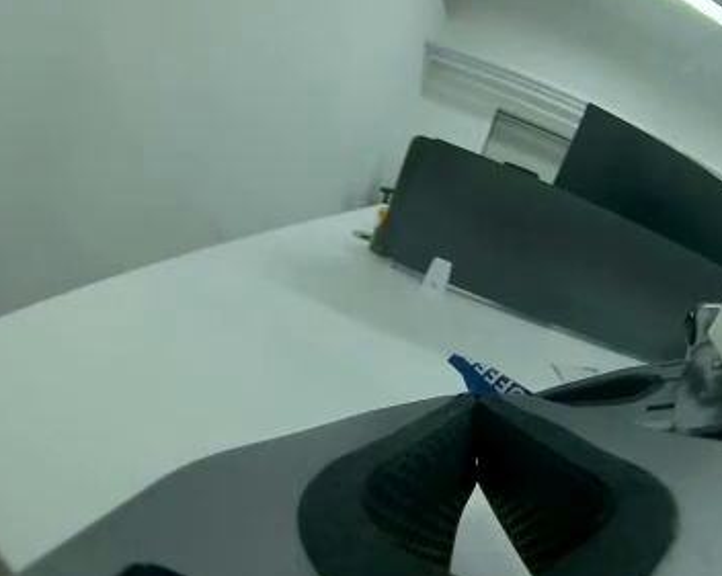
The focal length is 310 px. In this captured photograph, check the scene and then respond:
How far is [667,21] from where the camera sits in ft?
4.241

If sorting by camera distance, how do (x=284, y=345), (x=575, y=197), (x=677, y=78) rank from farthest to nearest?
1. (x=677, y=78)
2. (x=575, y=197)
3. (x=284, y=345)

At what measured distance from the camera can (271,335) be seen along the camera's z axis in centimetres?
34.4

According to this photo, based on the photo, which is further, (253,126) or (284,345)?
(253,126)

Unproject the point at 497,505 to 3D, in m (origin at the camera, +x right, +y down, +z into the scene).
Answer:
(0.041, 0.078, 0.092)

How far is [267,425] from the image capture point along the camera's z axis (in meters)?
0.247

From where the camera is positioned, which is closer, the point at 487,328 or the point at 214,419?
the point at 214,419

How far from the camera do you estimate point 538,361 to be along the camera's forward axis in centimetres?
40.4

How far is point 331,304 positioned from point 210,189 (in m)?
1.097

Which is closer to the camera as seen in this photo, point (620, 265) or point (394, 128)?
point (620, 265)

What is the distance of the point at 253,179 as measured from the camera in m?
1.468

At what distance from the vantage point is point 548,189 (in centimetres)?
42.3

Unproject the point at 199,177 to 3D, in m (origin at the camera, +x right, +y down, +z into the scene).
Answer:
(-0.642, -0.399, 1.180)

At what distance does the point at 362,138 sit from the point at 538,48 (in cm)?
213.2

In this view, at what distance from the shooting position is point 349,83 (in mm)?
1763

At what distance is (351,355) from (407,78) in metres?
2.931

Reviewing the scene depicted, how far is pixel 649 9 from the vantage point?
1.332 metres

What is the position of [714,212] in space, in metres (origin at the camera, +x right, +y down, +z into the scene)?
(0.813, -0.156, 0.398)

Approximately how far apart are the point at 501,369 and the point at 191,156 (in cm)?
123.2

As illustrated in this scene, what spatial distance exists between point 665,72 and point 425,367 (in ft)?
12.888

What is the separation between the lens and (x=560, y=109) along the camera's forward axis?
2311mm

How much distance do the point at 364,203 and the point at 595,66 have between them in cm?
280.1

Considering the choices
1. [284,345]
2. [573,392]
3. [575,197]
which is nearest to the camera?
[573,392]
